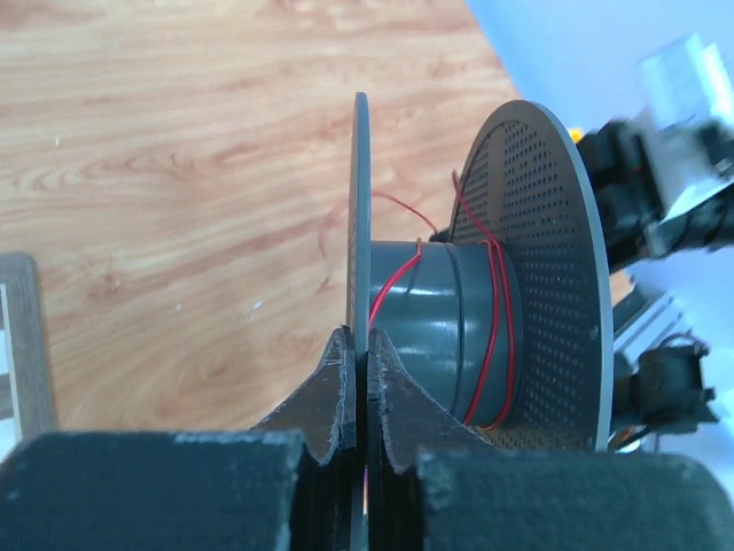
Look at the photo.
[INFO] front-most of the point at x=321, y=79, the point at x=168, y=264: the point at x=168, y=264
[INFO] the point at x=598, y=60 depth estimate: 79 centimeters
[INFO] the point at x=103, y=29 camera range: 48 centimeters
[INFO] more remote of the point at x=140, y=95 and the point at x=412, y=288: the point at x=140, y=95
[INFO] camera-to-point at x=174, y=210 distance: 45 centimeters
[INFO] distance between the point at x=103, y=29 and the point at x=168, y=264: 25 centimeters
